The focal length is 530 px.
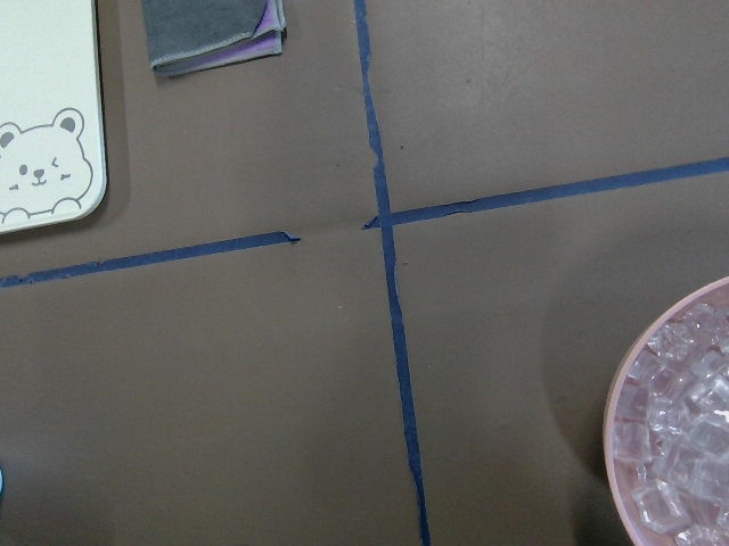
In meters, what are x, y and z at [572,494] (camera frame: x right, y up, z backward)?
(0.150, -0.162, -0.382)

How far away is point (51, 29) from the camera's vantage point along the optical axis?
0.508m

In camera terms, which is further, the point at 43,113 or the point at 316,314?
the point at 43,113

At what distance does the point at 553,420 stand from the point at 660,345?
0.096 meters

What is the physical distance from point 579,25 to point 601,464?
336 millimetres

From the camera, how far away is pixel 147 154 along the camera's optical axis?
0.476m

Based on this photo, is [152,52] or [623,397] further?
[152,52]

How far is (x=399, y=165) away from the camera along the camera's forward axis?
0.431 m

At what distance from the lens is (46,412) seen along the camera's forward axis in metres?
0.470

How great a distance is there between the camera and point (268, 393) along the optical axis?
1.421 feet

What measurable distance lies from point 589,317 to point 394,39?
27.5cm

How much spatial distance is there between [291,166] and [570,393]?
0.286m

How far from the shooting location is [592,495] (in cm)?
38.0

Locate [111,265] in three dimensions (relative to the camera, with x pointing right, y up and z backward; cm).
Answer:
(-22.8, 0.5, -47.2)

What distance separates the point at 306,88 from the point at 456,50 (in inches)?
5.06

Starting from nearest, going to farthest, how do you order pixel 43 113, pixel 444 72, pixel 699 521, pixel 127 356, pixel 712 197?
pixel 699 521, pixel 712 197, pixel 444 72, pixel 127 356, pixel 43 113

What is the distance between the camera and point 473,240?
414mm

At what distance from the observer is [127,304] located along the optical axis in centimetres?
46.5

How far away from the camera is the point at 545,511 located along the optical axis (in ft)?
1.262

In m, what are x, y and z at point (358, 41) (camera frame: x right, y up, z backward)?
(-0.007, 0.196, -0.448)

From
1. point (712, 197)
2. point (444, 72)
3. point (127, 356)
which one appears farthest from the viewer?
point (127, 356)

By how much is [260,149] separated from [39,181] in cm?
21.9
